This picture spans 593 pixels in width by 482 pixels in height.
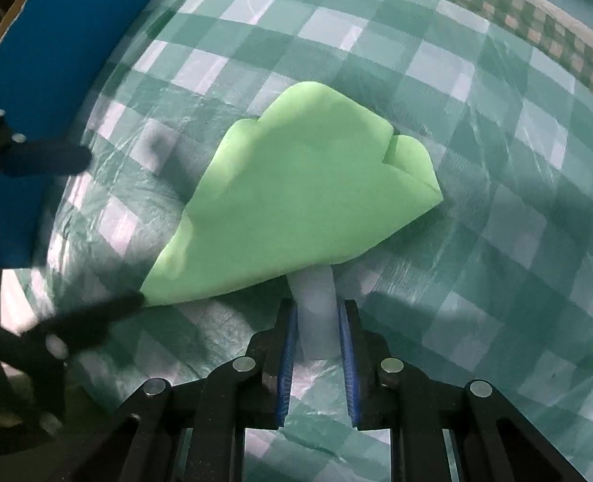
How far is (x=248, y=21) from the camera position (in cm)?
15.7

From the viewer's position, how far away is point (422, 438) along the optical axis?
49 mm

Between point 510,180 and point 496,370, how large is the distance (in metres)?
0.10

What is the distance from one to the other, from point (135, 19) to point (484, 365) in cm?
37.8

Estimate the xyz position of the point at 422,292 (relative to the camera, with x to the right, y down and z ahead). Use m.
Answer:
(0.059, 0.024, 0.128)

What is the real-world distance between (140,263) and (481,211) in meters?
0.20

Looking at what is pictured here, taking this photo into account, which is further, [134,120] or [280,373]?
[134,120]

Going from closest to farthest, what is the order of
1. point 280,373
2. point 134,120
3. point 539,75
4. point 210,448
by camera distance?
point 210,448, point 280,373, point 539,75, point 134,120

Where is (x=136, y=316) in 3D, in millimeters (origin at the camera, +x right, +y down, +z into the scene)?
(-106, 49, 169)

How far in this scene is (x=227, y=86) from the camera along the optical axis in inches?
6.20

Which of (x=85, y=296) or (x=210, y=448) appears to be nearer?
(x=210, y=448)

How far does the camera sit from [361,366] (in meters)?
0.08

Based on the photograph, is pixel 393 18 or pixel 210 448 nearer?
pixel 210 448

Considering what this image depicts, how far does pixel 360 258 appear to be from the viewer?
0.448ft

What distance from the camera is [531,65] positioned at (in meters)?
0.11

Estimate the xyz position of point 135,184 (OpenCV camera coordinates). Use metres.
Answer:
(-0.108, -0.037, 0.171)

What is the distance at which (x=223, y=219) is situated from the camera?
0.14 metres

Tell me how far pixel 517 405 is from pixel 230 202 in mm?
194

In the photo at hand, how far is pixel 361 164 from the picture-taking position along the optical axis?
4.99 inches

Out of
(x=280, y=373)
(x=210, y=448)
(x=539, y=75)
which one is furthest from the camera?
(x=539, y=75)

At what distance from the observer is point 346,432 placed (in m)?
0.13

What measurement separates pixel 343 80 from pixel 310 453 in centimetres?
21.1

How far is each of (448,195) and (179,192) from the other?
146 millimetres
